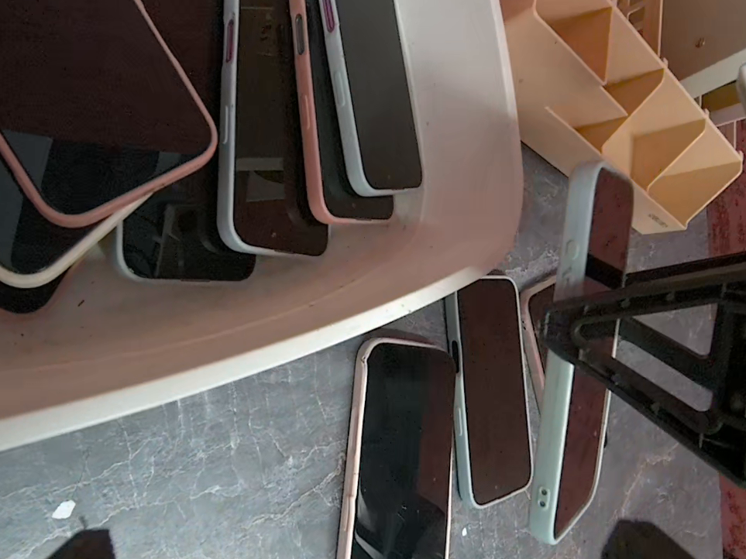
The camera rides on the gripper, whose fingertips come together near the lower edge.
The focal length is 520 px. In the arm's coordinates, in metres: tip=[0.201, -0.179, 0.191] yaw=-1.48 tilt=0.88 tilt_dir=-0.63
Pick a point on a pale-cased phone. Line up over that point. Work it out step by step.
Pale-cased phone: at (581, 431)
Going straight down, the gripper lands at: (119, 426)
Error right in the image ~ 0.156 m
Error up in the image ~ -0.003 m
Image right, in the arm's axes = (cos(yaw), sin(yaw)) = (cos(-1.48), sin(-1.48)) = (0.091, -0.996)
Image up, in the arm's axes = (-sin(yaw), cos(yaw)) = (0.996, 0.091)
Move = error right * image right + error up * image up = 0.156 * (0.091, -0.996) + (-0.003) * (0.996, 0.091) = (0.011, -0.156) m
Target = tip + move = (0.201, -0.179) + (0.011, -0.156) = (0.212, -0.335) m
Length of the move = sqrt(0.011**2 + (-0.156)**2) = 0.156 m
Lined up to begin with (within 0.02 m)? 0.156 >= 0.02, so no
